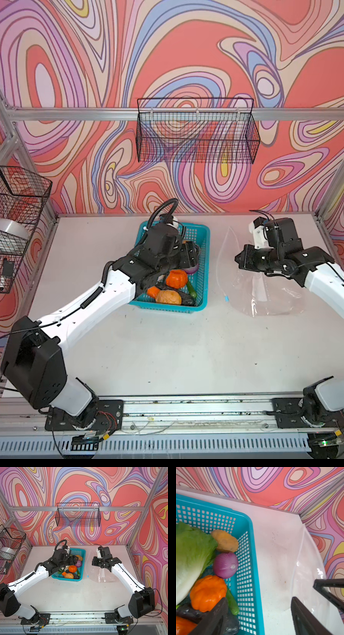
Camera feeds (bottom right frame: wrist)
Relative to where the jaws point in the wrist view, the teal basket @ [250, 525] is 1.9 cm up.
Relative to the gripper, the potato @ [226, 541] is on the left.
The TCP must translate sideways to align with the teal basket @ [250, 525], by 2.4 cm to the left.
The forward offset of the potato @ [226, 541] from the gripper's fingertips along the approach axis is 20.3 cm.
